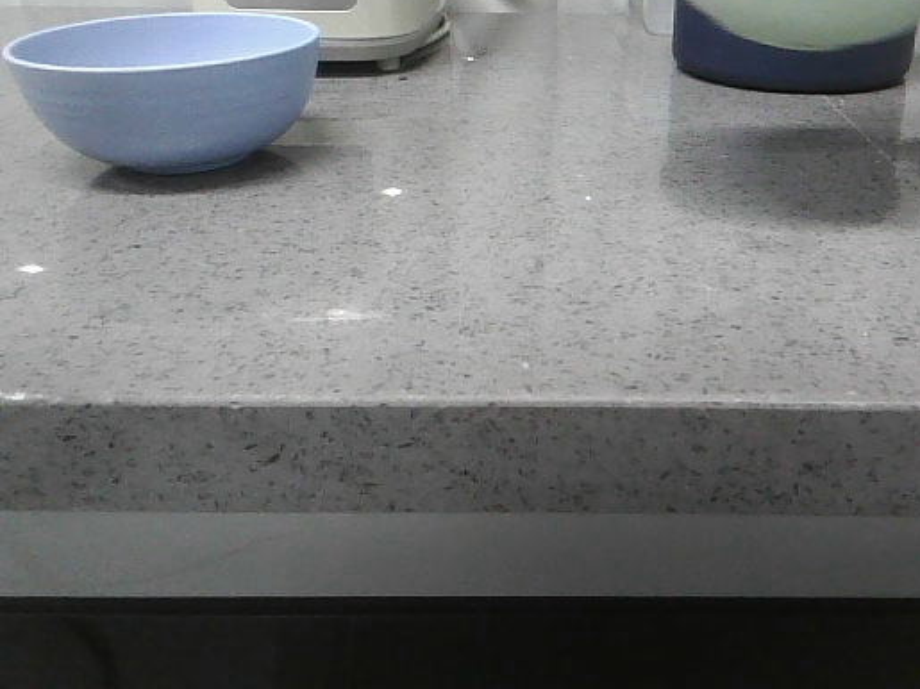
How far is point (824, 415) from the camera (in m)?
0.244
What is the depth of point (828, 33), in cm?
31.8
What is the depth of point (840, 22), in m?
0.313
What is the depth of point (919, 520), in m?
0.284
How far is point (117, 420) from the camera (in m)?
0.245
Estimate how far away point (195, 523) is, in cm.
28.3
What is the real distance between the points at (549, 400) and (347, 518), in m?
0.089
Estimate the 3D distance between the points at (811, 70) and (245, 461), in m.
0.410
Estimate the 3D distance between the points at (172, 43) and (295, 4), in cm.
10.5
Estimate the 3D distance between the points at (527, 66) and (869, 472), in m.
0.702
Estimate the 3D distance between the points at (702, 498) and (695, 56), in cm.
37.6
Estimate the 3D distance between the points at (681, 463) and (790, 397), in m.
0.036
